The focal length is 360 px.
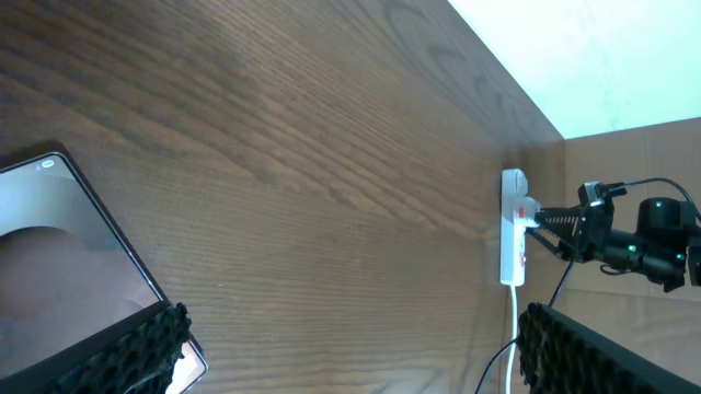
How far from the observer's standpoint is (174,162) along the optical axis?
238 millimetres

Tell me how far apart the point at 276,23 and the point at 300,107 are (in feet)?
0.242

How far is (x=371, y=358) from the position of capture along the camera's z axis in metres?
0.367

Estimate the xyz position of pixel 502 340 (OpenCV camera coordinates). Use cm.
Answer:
(25.6, 24.7, 60.8)

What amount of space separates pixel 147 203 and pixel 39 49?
0.098 metres

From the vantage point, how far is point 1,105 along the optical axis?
0.179 metres

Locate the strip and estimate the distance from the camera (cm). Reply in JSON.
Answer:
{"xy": [513, 226], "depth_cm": 61.1}

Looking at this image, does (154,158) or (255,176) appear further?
(255,176)

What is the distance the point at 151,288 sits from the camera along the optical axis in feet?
0.706

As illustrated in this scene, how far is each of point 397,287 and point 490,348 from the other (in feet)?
0.908

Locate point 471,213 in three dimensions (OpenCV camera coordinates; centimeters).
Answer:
(18.3, 2.6, 55.0)

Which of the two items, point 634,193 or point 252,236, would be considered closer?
point 252,236

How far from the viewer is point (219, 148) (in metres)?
0.262

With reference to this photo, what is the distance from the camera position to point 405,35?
17.67 inches

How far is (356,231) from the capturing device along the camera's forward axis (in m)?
0.362

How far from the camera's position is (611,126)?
89.9 centimetres

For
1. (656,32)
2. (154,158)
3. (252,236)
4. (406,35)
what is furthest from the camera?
(656,32)

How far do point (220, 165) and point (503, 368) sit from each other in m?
0.584
